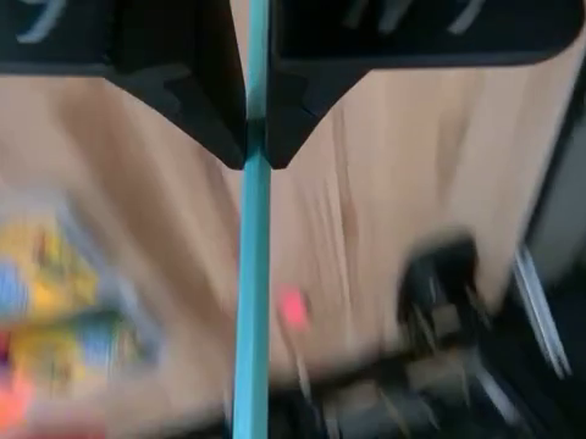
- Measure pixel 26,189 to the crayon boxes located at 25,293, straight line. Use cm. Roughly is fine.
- 8cm
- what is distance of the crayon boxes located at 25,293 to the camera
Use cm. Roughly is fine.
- 28cm
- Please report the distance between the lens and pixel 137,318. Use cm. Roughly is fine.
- 34cm
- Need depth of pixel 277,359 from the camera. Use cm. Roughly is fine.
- 49cm
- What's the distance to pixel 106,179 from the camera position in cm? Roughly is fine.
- 27cm
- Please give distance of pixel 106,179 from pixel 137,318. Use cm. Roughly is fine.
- 13cm
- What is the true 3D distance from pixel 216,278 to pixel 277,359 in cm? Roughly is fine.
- 18cm
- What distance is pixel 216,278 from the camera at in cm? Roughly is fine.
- 37cm
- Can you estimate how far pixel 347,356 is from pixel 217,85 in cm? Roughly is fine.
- 53cm
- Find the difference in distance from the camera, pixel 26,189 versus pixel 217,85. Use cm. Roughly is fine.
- 19cm
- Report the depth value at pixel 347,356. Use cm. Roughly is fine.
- 54cm
